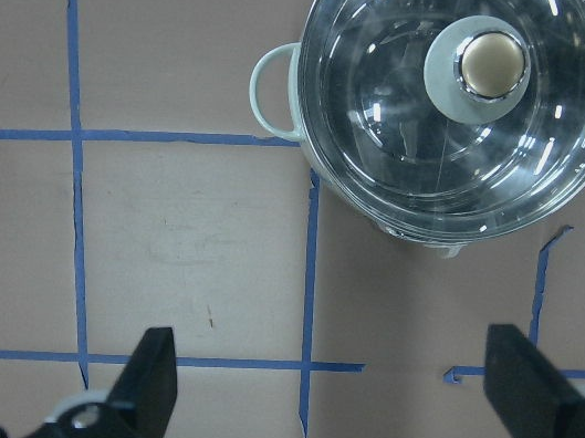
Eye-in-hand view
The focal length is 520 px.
Ignoring left-right and up-down, how far ahead of the fingers along the gripper's pointing direction is the lid near column 463, row 74?
(A) 17.7 cm
(B) 12.2 cm
Answer:
(A) 17.7 cm
which direction should the robot hand go, and how much, to face the lid near column 463, row 74 straight on
(A) 8.8 cm to the right, 8.9 cm down
(B) 8.8 cm to the left, 8.9 cm down
(C) 8.8 cm to the left, 8.9 cm up
(D) 8.8 cm to the right, 8.9 cm up
Answer:
(D) 8.8 cm to the right, 8.9 cm up
